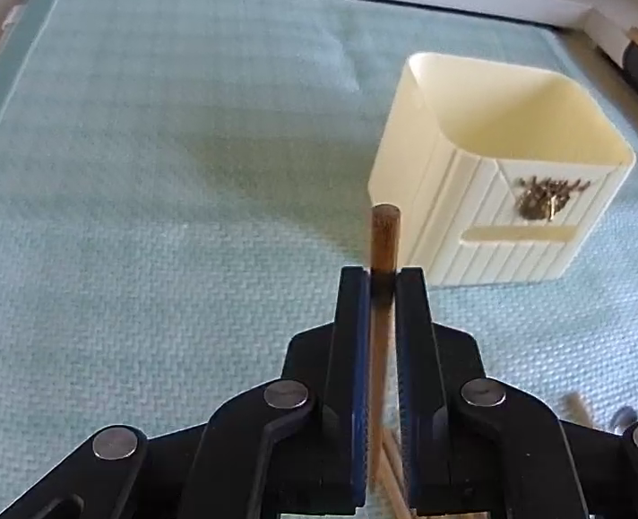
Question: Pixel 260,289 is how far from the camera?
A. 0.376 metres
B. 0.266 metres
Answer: A

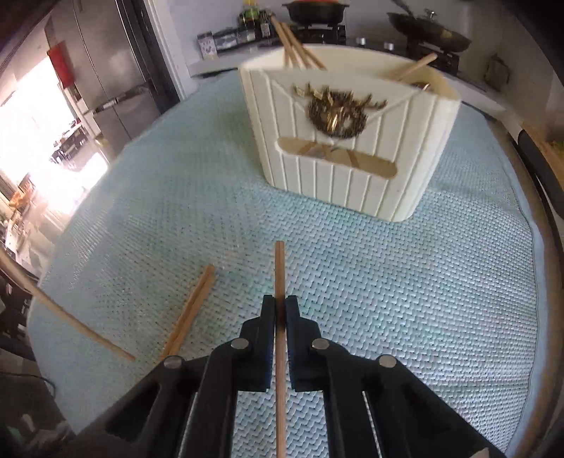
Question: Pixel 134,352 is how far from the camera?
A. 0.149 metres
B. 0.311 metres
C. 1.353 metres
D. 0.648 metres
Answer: A

